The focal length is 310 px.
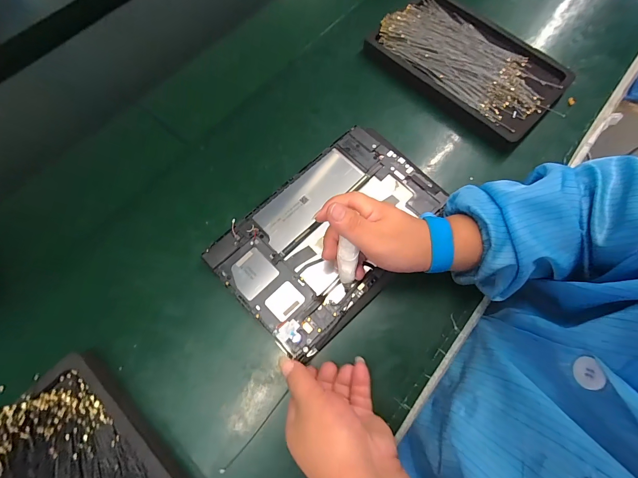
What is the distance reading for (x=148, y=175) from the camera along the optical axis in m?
0.381

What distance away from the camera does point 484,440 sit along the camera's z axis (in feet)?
0.721

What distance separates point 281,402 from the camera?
30.2 centimetres

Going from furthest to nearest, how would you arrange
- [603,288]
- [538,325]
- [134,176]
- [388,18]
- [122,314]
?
[388,18] > [134,176] > [122,314] > [538,325] > [603,288]

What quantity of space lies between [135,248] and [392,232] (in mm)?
281

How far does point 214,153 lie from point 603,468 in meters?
0.425

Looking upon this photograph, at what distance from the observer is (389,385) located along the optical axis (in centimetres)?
30.0

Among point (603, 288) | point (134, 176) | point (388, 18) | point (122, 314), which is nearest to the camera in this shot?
point (603, 288)

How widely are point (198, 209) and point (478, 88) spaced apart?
14.82 inches

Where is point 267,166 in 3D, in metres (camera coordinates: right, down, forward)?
(-0.063, -0.089, 0.387)

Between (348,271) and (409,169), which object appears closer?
(348,271)

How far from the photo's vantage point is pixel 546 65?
401mm

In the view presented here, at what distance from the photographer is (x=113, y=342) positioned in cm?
32.0

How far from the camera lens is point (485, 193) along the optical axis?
0.915ft

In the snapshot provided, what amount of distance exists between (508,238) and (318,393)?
0.201m

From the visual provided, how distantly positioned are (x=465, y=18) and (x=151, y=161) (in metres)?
0.467

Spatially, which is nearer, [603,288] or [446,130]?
[603,288]

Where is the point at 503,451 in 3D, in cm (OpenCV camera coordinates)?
(12.3, 14.2, 20.6)

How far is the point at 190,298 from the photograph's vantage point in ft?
1.101

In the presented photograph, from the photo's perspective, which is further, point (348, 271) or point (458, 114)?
point (458, 114)

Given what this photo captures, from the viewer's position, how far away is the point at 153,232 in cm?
36.1

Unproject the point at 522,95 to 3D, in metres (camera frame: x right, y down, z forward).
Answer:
(0.260, -0.184, 0.387)

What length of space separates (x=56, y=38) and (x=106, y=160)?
277 mm
